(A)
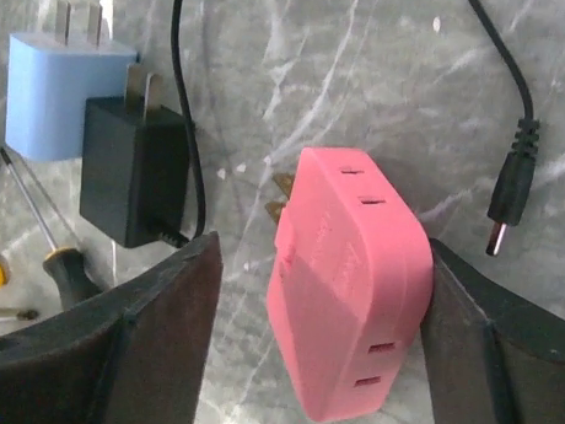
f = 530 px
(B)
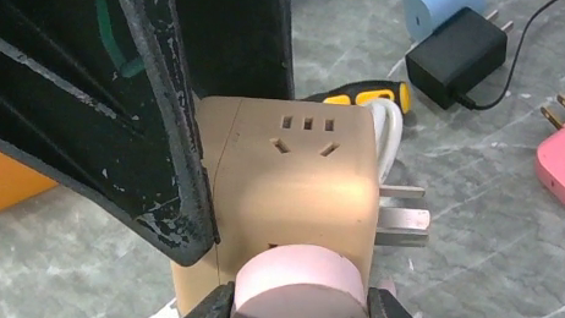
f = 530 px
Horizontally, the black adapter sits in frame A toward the left.
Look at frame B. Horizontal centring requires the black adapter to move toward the left.
